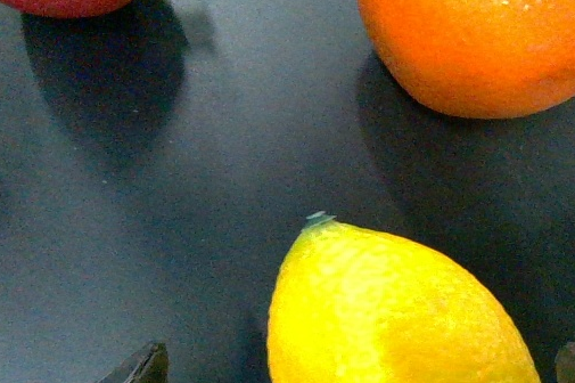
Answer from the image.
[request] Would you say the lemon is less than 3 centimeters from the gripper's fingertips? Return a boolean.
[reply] True
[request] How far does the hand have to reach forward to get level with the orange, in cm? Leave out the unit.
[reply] 5.8
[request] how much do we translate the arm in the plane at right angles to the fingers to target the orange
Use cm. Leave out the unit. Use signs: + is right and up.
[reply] 4.1, 6.1
